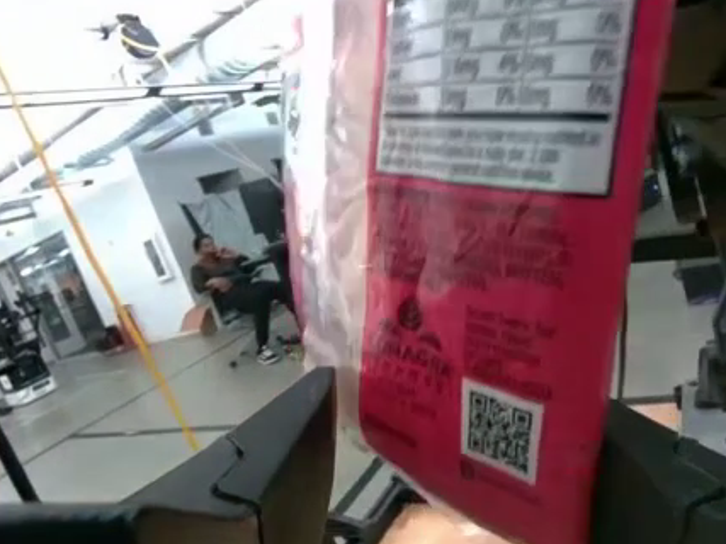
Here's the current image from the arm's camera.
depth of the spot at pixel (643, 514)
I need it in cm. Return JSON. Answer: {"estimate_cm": 6.5}
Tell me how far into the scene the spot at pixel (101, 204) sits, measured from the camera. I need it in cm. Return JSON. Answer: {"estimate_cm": 556.5}
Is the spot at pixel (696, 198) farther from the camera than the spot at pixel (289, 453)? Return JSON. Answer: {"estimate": true}
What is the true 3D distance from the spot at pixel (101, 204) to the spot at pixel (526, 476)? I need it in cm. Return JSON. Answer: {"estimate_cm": 612.8}
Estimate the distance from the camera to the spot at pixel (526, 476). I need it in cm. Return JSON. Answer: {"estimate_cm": 7.6}
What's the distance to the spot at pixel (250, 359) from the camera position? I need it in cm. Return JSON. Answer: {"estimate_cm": 494.0}
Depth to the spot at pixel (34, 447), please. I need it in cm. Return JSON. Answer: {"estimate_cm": 425.0}
